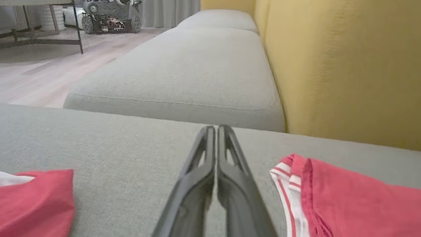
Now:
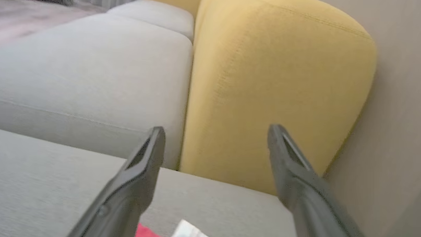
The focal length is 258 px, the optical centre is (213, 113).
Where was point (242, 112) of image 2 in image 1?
[358, 68]
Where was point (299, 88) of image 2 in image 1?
[419, 31]
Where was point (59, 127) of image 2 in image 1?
[180, 114]
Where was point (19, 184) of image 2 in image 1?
[184, 144]
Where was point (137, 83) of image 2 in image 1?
[232, 71]
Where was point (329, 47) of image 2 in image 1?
out of view
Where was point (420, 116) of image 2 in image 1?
out of view
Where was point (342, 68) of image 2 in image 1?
out of view
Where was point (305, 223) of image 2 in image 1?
on the gripper
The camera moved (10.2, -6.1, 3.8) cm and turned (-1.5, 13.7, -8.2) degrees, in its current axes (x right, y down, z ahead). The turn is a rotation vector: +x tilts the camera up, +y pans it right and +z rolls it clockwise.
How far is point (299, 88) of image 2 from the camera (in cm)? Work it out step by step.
In image 1: (419, 31)
Lens distortion: too large to triangulate
Depth ≈ 45.2 cm
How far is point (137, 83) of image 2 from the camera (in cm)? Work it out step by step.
In image 1: (232, 71)
Lens distortion: small
Without the rotation = (232, 71) rotated by (1.5, -13.7, 8.2) degrees = (176, 62)
Parallax in x = 176 - 137 = 39 px
Pixels from centre = 176 - 213 = -37 px
Depth = (focal length * move right - pixels from centre * move ahead) / parallax = (258 * 10.2 - (-37) * 3.8) / 39 = (2631.6 - (-140.6)) / 39 = 2772.2 / 39 = 71.1 cm
